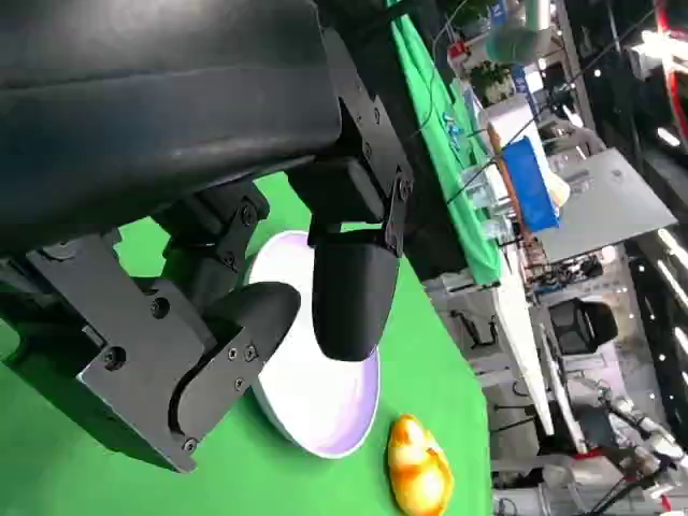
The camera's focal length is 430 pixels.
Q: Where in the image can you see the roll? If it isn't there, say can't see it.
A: column 418, row 468
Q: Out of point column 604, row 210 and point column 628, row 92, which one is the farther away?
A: point column 628, row 92
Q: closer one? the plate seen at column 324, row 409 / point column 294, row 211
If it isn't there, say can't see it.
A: plate seen at column 324, row 409
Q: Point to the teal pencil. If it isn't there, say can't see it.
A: can't see it
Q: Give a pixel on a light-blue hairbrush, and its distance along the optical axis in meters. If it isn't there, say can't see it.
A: can't see it
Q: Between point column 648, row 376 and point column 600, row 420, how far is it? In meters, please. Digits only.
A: 2.13
